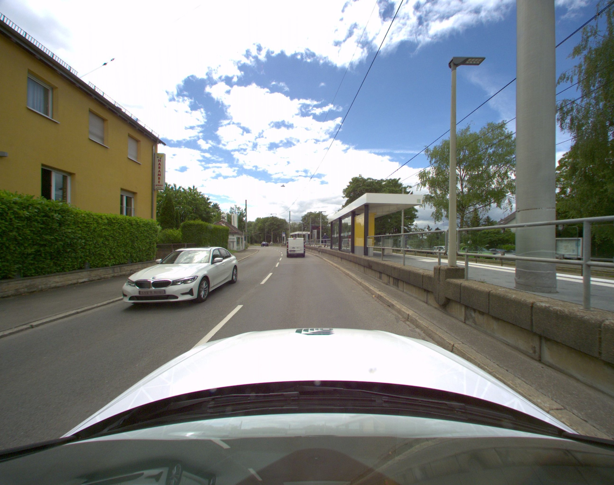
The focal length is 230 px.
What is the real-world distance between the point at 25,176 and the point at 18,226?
13.9 feet

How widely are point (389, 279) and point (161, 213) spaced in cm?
1919

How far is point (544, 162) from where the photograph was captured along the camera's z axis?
3.10 metres

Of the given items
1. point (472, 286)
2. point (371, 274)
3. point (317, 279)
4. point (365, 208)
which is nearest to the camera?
point (472, 286)

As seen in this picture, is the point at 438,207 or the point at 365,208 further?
the point at 438,207

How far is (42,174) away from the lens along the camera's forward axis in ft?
29.4

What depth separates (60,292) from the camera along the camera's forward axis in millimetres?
6617

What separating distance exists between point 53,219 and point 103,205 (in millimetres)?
5824

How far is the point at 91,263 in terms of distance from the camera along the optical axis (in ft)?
27.6

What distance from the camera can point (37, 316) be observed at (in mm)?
4733

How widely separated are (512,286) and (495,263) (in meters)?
18.0

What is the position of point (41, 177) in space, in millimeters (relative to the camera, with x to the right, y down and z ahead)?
(-10464, -2443, 8913)

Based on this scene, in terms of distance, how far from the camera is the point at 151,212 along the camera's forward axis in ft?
51.1

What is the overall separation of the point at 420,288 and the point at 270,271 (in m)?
8.43

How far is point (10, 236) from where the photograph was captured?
19.3 ft

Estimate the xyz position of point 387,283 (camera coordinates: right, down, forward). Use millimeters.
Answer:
(2446, 1341, 7417)

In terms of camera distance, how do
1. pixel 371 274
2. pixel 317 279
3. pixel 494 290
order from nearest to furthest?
pixel 494 290
pixel 371 274
pixel 317 279

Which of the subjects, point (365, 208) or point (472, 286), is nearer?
point (472, 286)

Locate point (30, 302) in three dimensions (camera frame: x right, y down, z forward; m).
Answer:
(-6.91, 1.49, 5.66)

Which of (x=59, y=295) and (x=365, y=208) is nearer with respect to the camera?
(x=59, y=295)

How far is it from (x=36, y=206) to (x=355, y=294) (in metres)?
9.35

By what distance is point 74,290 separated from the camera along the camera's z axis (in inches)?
277

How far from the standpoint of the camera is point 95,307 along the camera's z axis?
5693 millimetres
